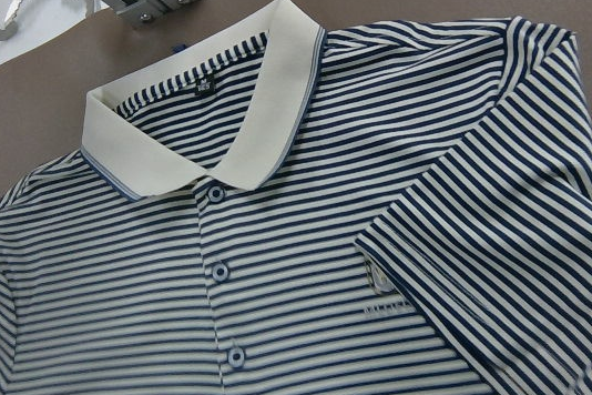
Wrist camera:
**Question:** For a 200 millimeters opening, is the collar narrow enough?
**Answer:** yes

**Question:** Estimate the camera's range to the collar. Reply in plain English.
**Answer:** From where the picture was taken, the collar is about 340 millimeters away.

